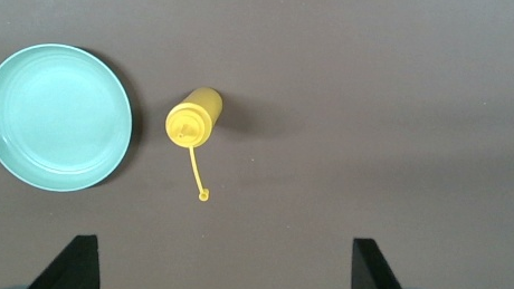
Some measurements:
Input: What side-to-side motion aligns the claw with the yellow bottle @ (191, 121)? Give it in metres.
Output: 0.052 left
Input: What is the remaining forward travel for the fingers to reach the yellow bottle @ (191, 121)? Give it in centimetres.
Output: 27.0
